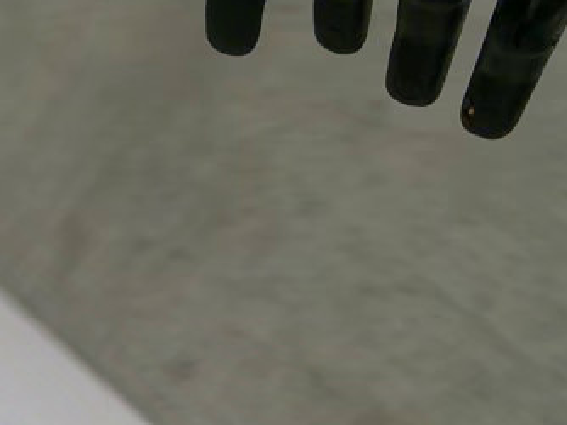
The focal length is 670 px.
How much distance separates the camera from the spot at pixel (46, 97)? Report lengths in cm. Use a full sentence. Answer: The spot at pixel (46, 97) lies at roughly 71.5 centimetres from the camera.
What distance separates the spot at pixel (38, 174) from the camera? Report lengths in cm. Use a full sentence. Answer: Looking through the camera, the spot at pixel (38, 174) is about 71.6 centimetres away.
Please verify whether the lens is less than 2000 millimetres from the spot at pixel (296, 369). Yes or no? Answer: Yes
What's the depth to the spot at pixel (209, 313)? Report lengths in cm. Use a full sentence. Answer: The spot at pixel (209, 313) has a depth from the camera of 68.9 centimetres.
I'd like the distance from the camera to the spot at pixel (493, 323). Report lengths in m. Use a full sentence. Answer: The camera is separated from the spot at pixel (493, 323) by 0.649 metres.
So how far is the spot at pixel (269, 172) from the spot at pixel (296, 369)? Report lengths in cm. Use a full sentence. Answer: The real-world distance between the spot at pixel (269, 172) and the spot at pixel (296, 369) is approximately 20.1 centimetres.
